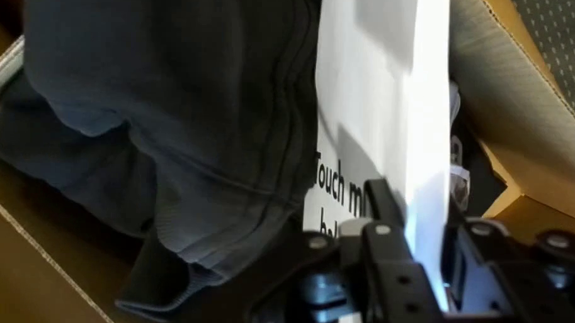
1. I need the actual distance from point (30, 53) to point (519, 155), not the on-screen one. Answer in a sentence.
The segment joining point (30, 53) and point (519, 155) has a length of 415 millimeters.
2. I need the actual distance from point (13, 67) to point (539, 93), not the on-screen one. Answer in a sentence.
The segment joining point (13, 67) and point (539, 93) has a length of 328 millimeters.
3. I need the actual distance from point (504, 15) to point (67, 70), not the on-screen one. Answer in a sentence.
The segment joining point (504, 15) and point (67, 70) has a length of 521 millimeters.
4. Which has the lower depth value, point (13, 67) or point (30, 53)? Answer in a sentence.
Between point (13, 67) and point (30, 53), the one more in the foreground is point (30, 53).
5. Tell me how far into the scene point (539, 93) sits, measured from the camera. Answer in a sentence.
The scene depth at point (539, 93) is 283 millimeters.
6. Find the depth of point (504, 15). Answer in a sentence.
Point (504, 15) is at a depth of 558 millimeters.
7. From where this photo was taken, how far away is point (67, 70)? Answer in a sentence.
In this image, the depth of point (67, 70) is roughly 216 millimeters.
8. Need depth of point (74, 309) from the camera. Answer in a sentence.
The estimated depth of point (74, 309) from the camera is 323 millimeters.
